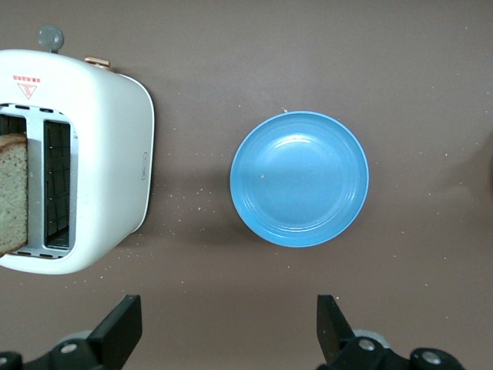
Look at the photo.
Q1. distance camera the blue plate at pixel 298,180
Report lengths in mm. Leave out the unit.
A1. 446

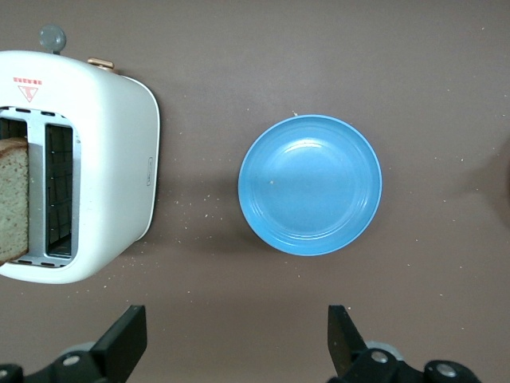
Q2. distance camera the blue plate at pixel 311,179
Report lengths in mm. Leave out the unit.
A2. 443

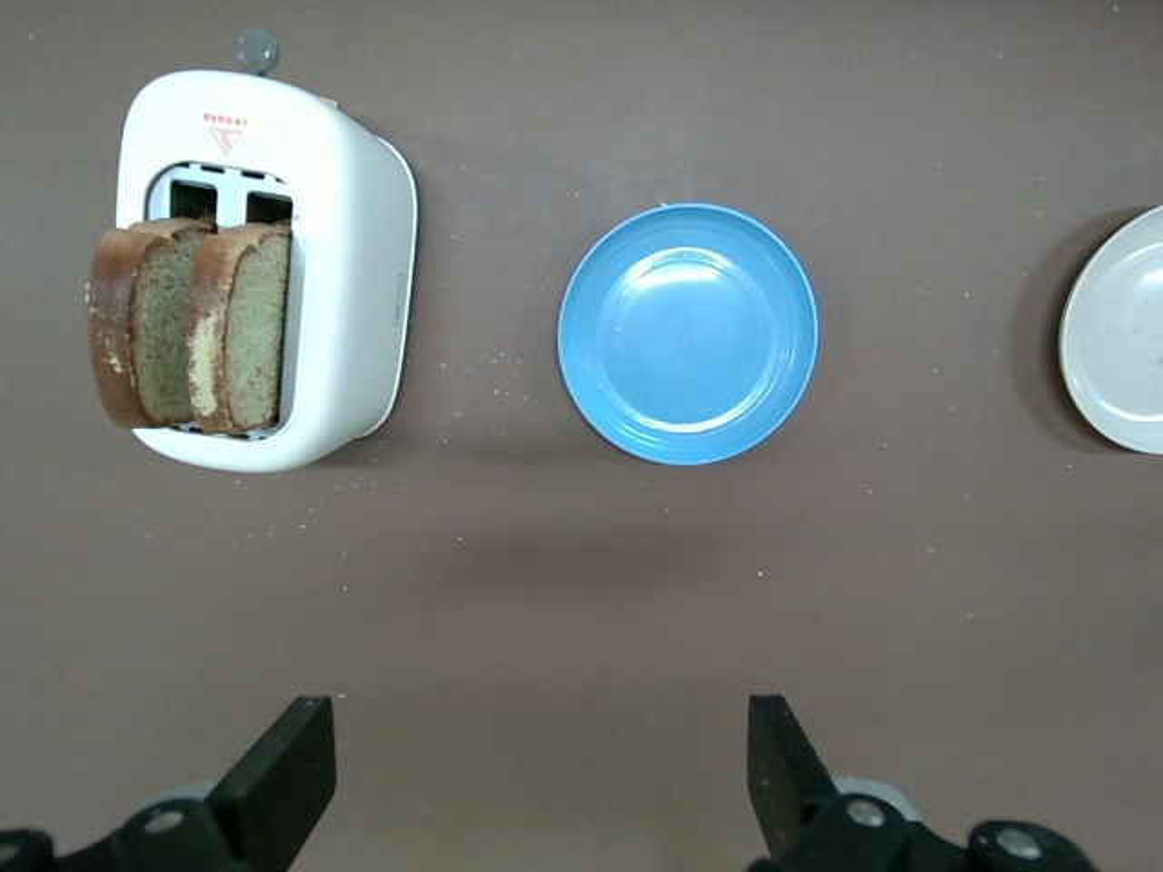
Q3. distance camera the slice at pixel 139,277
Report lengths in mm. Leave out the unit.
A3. 326

